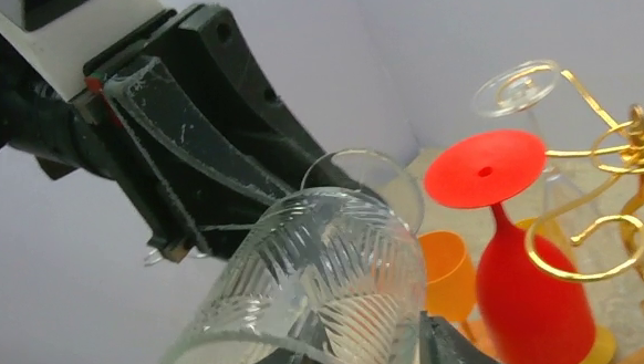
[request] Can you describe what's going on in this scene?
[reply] A dark robotic arm or gripper reaches in from the upper left, near a clear glass with a cut pattern. Colorful drinking vessels and a curly gold-coloured metal stand are on the right, with plain pale walls behind.
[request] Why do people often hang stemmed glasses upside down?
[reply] To keep dust out
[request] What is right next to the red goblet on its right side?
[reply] A gold-coloured metal rack with curled loops is beside it.
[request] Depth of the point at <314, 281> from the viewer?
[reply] It's about 12.9 centimetres away.
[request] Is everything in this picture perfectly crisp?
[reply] No, the picture looks somewhat soft, especially toward the edges.
